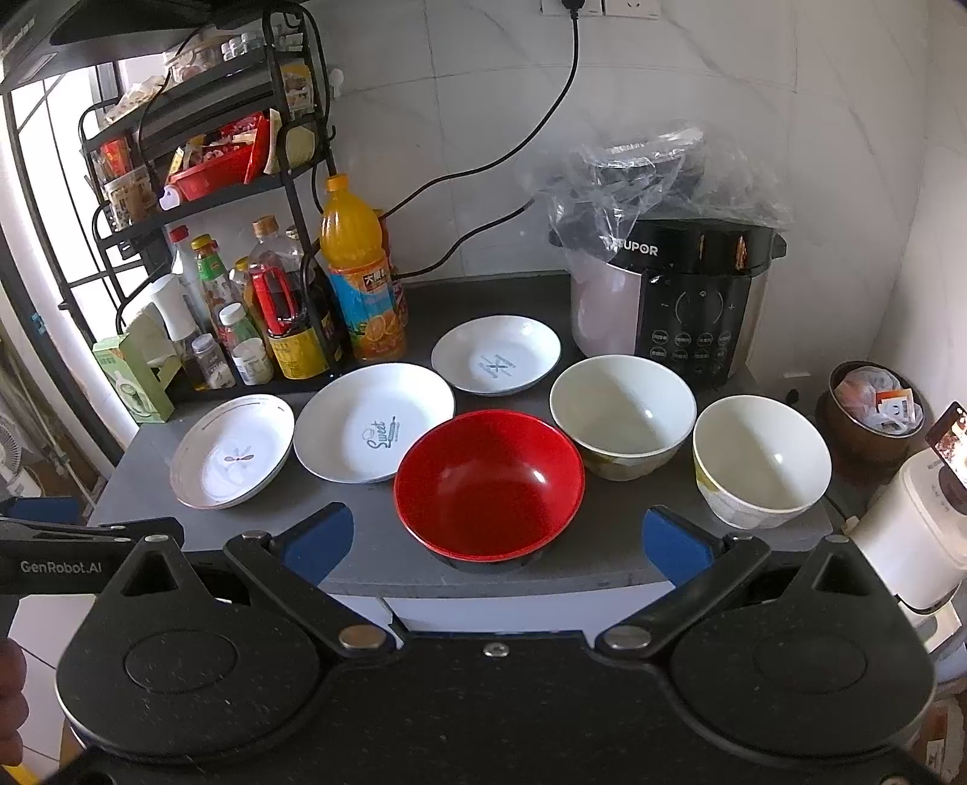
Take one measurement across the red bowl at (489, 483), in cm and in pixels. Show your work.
True size ≈ 17.1 cm
Opposite edges: (393, 497), (585, 476)
Size in pixels = √((585 - 393)² + (497 - 476)²) = 193 px
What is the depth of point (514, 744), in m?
0.038
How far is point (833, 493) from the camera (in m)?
0.668
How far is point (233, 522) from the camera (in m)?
0.471
